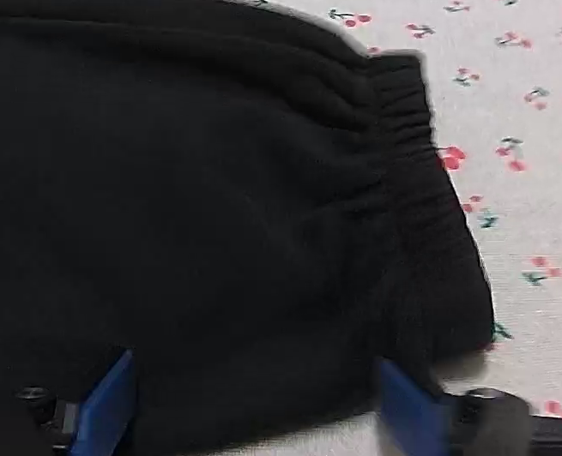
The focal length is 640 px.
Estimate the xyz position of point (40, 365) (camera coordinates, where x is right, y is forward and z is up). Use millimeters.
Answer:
(-54, 134, -31)

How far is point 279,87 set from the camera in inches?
7.88

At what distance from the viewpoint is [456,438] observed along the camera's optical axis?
90mm

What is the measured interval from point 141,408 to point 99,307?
26 millimetres

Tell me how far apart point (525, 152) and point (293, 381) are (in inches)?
5.17

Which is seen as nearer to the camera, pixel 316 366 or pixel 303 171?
pixel 316 366

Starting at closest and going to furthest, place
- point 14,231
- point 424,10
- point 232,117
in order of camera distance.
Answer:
point 14,231 → point 232,117 → point 424,10

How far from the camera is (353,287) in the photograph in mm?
150

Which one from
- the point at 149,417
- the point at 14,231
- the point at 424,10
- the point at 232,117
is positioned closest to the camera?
the point at 149,417

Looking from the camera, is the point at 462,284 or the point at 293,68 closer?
the point at 462,284

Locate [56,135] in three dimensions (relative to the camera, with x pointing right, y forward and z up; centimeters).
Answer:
(-6.8, 18.4, 2.8)

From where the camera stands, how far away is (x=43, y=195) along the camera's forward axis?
6.76 inches

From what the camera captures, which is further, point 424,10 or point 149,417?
point 424,10

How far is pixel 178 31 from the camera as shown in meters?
0.208

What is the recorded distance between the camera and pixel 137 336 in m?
0.140

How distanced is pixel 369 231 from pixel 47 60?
125 millimetres

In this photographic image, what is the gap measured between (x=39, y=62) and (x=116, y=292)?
102 mm

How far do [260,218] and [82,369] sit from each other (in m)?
0.062

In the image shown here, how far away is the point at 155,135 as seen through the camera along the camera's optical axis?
0.185m

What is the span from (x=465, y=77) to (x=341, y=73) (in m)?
0.069

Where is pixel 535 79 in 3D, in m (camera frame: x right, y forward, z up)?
(0.108, 0.251, 0.062)

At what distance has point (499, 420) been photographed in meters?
0.088

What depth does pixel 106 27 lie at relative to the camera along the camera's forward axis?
0.684ft
